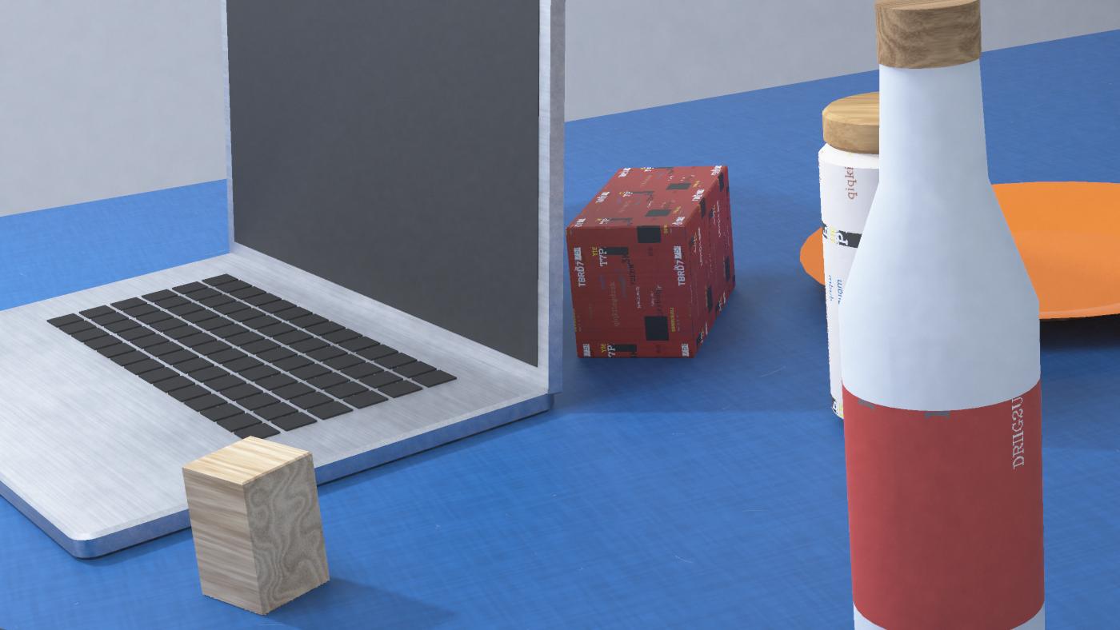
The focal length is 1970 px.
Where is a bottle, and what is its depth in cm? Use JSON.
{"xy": [940, 355], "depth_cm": 57.3}
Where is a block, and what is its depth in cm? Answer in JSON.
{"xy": [256, 524], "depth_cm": 74.3}
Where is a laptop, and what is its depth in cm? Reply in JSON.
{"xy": [325, 273], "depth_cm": 110.5}
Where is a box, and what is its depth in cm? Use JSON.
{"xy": [651, 262], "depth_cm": 97.5}
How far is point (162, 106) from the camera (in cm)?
366.4
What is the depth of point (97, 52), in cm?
358.1
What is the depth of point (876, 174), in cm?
82.2
